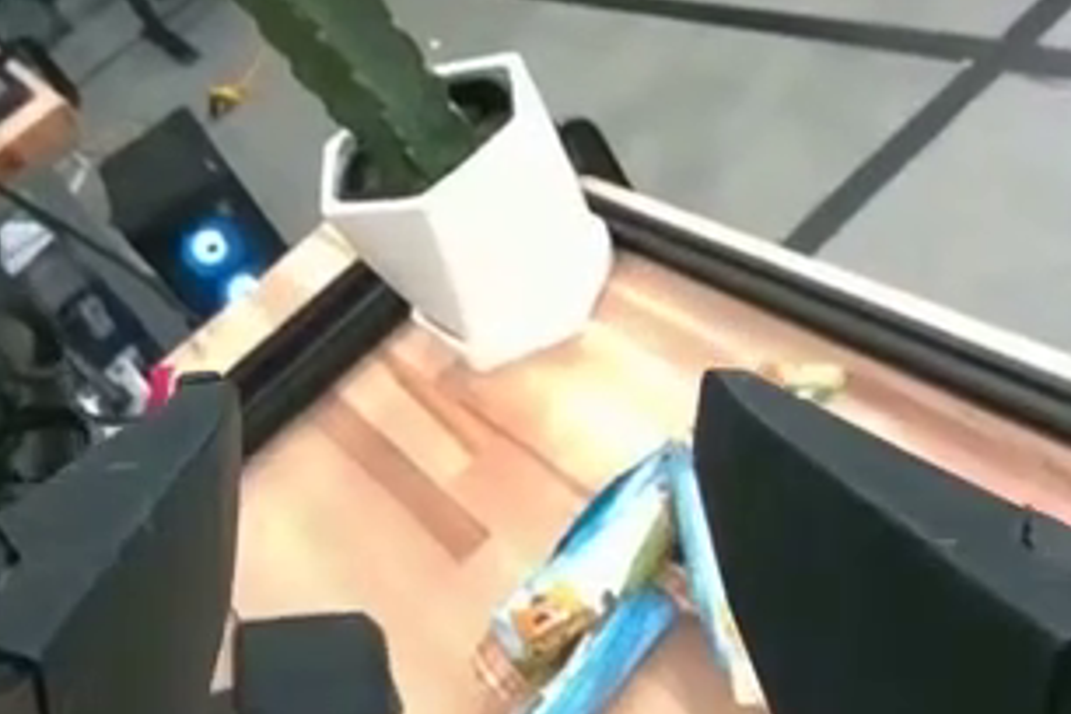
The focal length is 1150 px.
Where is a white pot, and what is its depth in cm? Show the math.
Position in the image: (488, 246)
Edges: (372, 266), (573, 168)
Apparent size = √((573 − 372)² + (266 − 168)²) = 224 px
True size ≈ 12.8 cm
Distance from the camera = focal length × true size / apparent size = 1150 × 12.8 / 224 = 65.7 cm
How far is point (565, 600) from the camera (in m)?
0.477
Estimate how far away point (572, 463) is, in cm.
59.5
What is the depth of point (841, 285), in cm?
56.9
